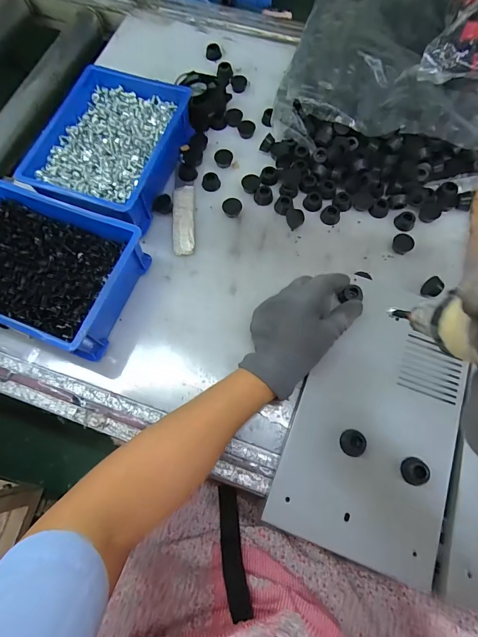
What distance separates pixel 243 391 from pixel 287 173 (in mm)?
288

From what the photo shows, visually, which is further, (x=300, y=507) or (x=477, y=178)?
(x=477, y=178)

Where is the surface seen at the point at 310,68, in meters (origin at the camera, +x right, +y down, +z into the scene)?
(0.093, -0.324, 0.443)

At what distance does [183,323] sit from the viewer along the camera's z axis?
0.40 metres

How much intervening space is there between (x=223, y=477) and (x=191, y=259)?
25.3 centimetres

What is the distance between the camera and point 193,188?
0.46 metres

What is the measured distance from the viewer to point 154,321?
402mm

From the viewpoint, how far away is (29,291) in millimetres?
382

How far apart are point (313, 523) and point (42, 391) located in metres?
0.31

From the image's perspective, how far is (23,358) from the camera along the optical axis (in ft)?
1.26

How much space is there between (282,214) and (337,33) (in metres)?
0.26

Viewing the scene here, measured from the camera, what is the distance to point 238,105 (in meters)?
0.50

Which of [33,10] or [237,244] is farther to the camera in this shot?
[33,10]

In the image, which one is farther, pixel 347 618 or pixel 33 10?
pixel 33 10

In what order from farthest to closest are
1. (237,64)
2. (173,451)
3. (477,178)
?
1. (237,64)
2. (477,178)
3. (173,451)

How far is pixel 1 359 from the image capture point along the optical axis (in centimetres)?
38.5

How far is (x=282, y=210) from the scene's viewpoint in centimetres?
44.3

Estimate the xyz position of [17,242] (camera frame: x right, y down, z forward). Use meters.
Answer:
(-0.263, -0.090, 0.405)

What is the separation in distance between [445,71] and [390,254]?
0.23 metres

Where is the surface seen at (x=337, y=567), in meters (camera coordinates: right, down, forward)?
(0.124, 0.313, 0.431)

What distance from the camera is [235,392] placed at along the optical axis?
1.071 feet

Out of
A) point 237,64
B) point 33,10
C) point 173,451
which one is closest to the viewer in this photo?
point 173,451

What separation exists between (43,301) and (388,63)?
20.74 inches
